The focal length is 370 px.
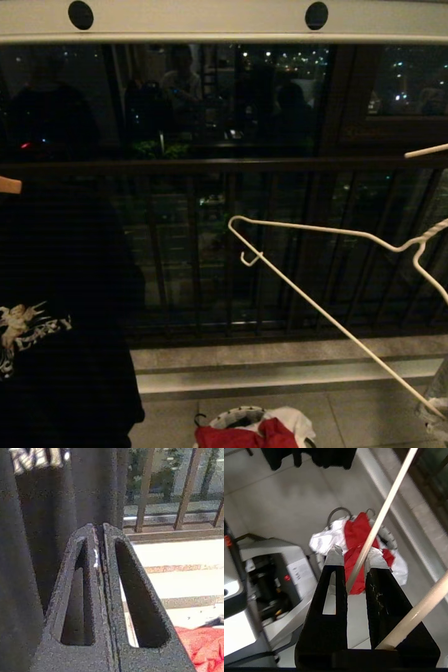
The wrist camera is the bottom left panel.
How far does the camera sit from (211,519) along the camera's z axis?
48.83 inches

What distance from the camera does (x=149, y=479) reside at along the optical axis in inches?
42.02

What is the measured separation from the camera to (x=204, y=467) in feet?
3.552

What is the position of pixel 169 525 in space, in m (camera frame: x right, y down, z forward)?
(0.175, -0.110, 1.216)

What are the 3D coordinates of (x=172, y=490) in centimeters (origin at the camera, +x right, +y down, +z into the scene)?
(17.2, -20.6, 112.6)

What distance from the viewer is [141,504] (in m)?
1.126

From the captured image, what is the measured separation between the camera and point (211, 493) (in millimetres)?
1165

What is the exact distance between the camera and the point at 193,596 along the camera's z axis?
4.490ft

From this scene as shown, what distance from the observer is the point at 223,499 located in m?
1.172

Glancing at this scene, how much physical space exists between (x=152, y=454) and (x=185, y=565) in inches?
14.39

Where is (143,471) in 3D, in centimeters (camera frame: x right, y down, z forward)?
(8.1, -24.3, 103.9)

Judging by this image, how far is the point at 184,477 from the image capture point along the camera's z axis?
1.093 m

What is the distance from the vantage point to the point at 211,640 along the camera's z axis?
92.3 cm
